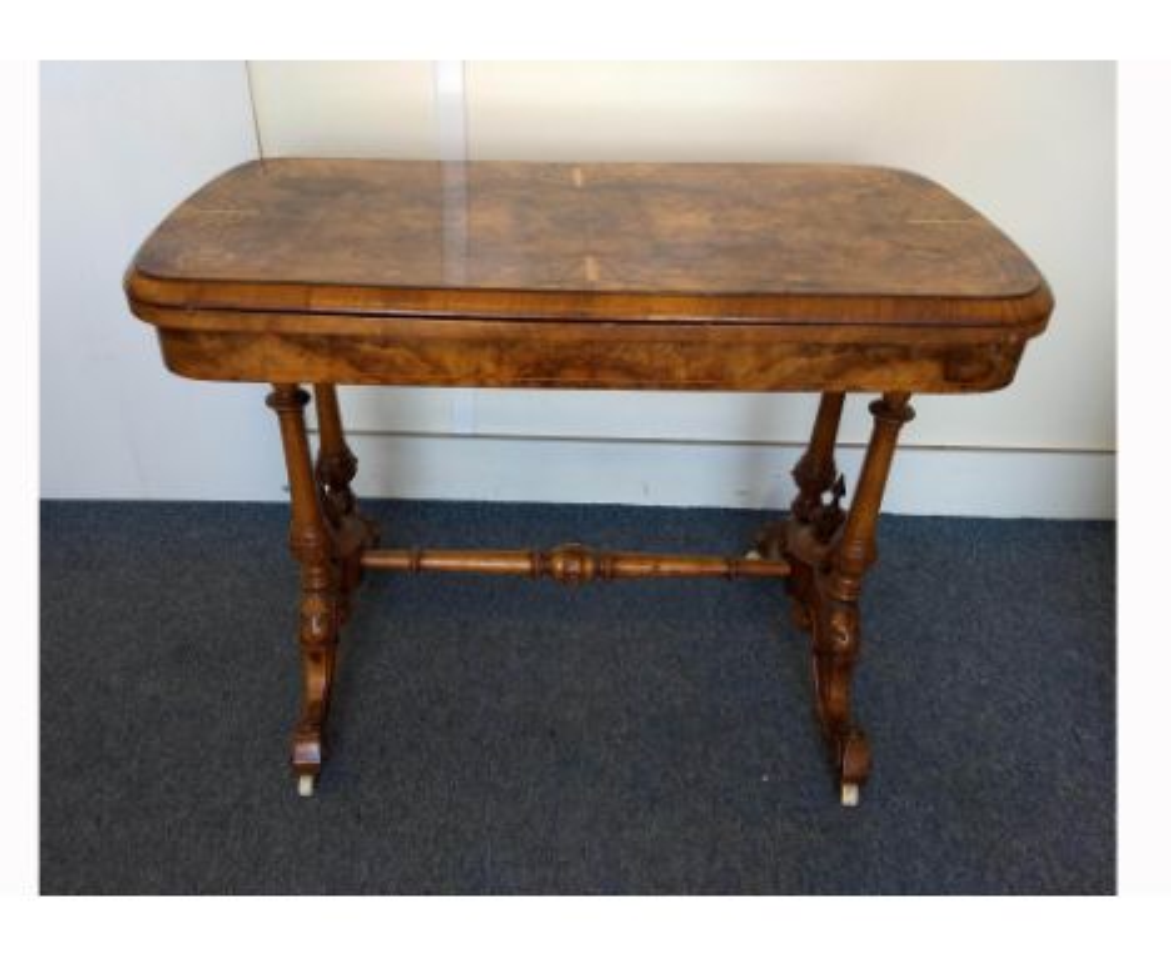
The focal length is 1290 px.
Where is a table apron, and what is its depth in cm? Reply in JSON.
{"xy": [609, 359], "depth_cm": 127.6}
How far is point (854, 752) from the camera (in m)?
1.554
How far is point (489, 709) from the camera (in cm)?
168.8
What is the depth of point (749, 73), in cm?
169.0
